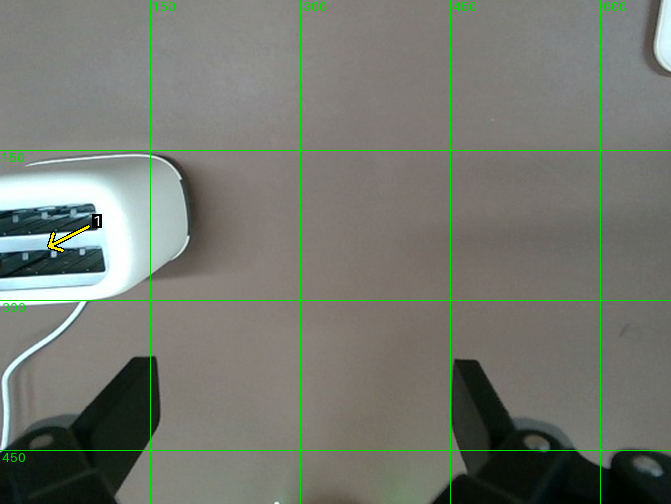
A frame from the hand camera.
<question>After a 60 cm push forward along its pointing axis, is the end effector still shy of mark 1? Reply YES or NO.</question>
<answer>NO.</answer>
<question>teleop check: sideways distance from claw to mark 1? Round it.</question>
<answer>27 cm left.</answer>
